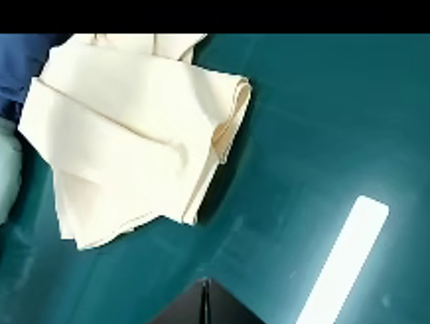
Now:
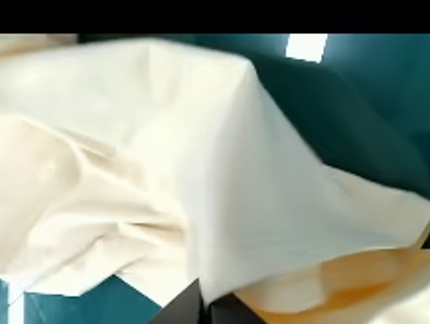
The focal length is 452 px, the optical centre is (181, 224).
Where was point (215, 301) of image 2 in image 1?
on the gripper
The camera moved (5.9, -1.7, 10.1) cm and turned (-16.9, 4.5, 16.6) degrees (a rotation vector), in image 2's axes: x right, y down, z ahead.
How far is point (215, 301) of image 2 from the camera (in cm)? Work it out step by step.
Match in image 1: it moves with the camera, so can't triangulate
Depth ≈ 14.2 cm
